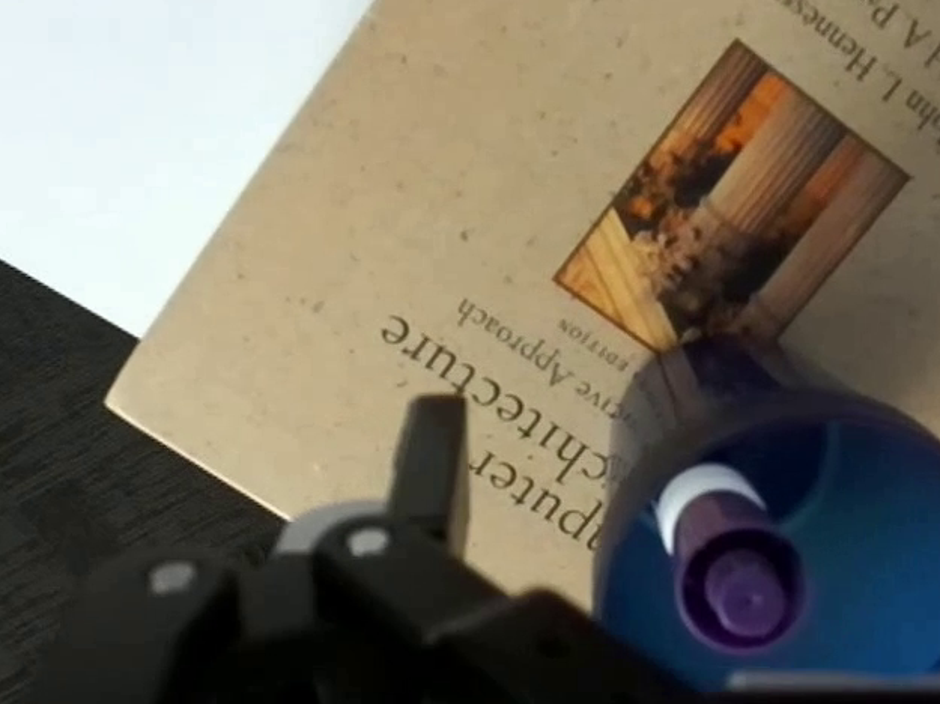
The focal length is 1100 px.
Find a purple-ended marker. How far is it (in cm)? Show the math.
Pixel: (737, 561)
Edges: (674, 571), (787, 541)
Apparent span = sqrt((787 - 674)^2 + (571 - 541)^2) = 117 px
True span: about 1.6 cm
Depth = focal length * true span / apparent span = 1100 * 1.6 / 117 = 15.0 cm
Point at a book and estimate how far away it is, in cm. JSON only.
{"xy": [836, 68], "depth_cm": 24.7}
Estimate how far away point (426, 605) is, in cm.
10.3
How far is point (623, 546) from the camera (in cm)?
18.5
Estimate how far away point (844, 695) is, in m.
0.10
